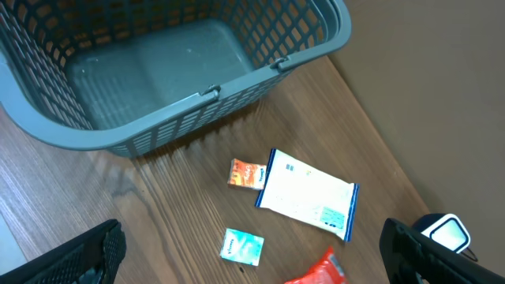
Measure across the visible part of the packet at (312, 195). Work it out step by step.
Real size: about 22.6 cm
Endpoints: (265, 178), (355, 212)
Size in pixels = sqrt((355 - 265)^2 + (212 - 178)^2) = 96 px
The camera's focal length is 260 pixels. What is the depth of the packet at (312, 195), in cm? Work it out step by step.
Distance = focal length * real size / size in pixels = 260 * 22.6 / 96 = 61.2 cm
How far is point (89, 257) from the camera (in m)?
0.076
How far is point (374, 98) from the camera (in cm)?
69.9
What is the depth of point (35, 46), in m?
0.334
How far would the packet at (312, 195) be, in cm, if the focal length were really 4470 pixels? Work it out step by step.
Distance = focal length * real size / size in pixels = 4470 * 22.6 / 96 = 1052.3 cm
